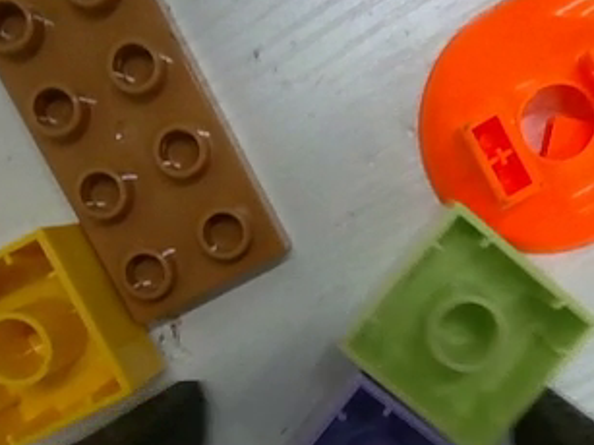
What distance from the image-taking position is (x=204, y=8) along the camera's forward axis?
0.15 metres

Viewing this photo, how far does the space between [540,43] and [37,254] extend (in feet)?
0.31

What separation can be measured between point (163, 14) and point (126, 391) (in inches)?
2.57

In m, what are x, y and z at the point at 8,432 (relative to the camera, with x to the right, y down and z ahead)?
(-0.052, 0.038, 0.138)

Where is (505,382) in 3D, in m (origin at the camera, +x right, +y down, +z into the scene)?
(0.036, 0.027, 0.124)

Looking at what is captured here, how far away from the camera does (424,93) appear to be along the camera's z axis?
0.14 m

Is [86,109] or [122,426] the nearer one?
[122,426]

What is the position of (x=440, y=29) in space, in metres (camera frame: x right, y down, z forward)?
(0.027, -0.035, 0.143)

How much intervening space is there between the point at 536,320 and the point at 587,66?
4.3cm

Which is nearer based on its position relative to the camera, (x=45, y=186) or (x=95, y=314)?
(x=95, y=314)

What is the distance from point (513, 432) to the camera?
0.14 metres

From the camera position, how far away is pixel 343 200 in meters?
0.15

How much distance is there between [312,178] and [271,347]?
0.03m

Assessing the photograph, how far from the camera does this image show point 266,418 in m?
0.15

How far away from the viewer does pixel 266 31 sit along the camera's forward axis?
0.481 feet

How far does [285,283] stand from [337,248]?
0.040 feet

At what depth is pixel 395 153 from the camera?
0.14 m

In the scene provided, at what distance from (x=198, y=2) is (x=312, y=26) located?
0.02 m

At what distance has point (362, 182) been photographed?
146 millimetres

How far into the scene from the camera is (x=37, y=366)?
137 millimetres
